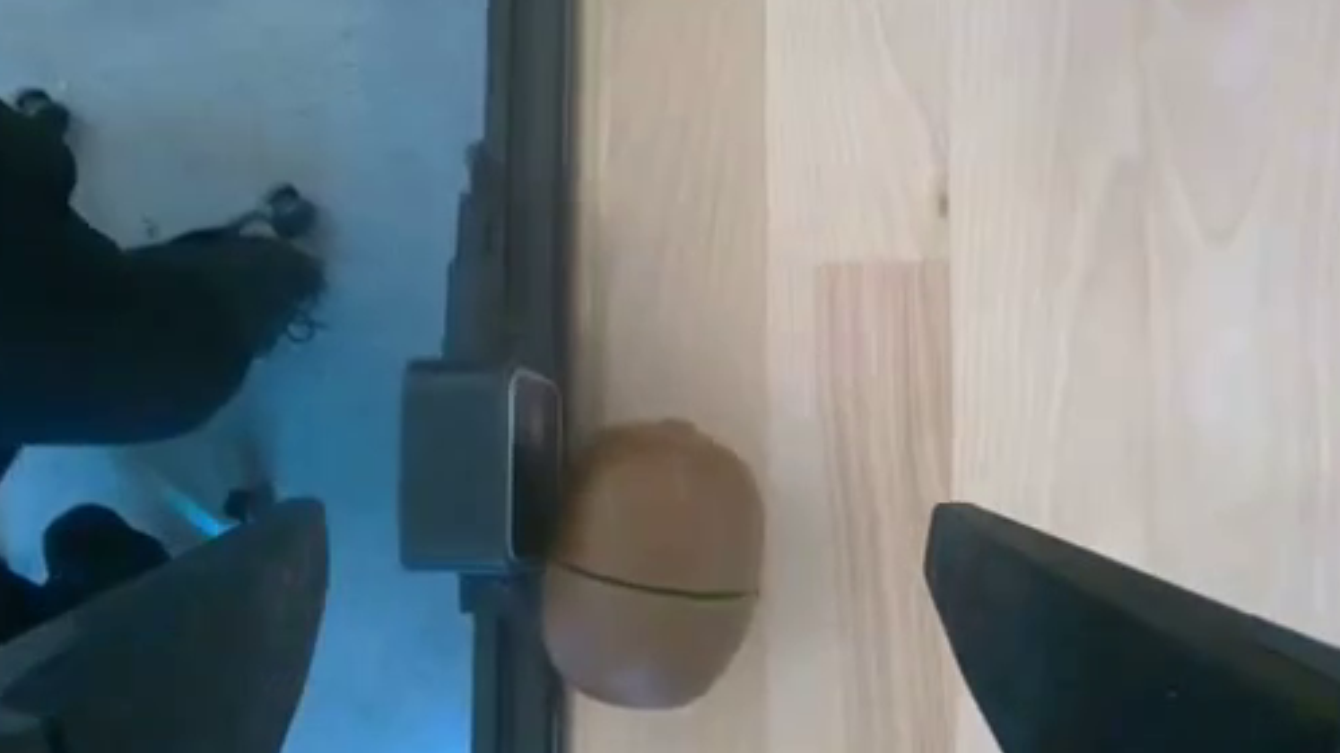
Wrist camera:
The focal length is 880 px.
Tell me how wide the brown kiwi-like fruit at pixel 660,531 is. (in centimetres)
Answer:
4.5 cm.
